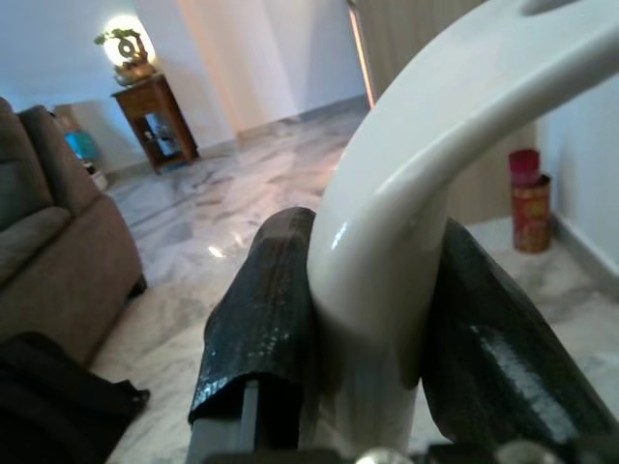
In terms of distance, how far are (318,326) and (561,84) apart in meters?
0.06

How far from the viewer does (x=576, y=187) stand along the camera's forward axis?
999 millimetres

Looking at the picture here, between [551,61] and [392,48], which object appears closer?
[551,61]

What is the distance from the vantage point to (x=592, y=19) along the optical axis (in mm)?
66

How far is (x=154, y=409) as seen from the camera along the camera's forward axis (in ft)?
3.59

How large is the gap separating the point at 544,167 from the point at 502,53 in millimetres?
1266

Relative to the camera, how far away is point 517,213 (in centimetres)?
110.5

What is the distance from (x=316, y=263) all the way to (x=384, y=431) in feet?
0.14

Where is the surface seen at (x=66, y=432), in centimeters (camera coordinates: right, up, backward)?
(-57.8, -49.2, -93.6)

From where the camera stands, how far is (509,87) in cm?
7.1

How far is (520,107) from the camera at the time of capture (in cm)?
7.2

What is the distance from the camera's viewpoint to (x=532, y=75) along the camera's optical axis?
6.9 cm

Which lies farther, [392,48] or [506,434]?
[392,48]

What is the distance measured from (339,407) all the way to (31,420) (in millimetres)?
1122

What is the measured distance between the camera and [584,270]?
1.03 meters

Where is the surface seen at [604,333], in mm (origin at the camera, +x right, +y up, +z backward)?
(670, -243, -894)
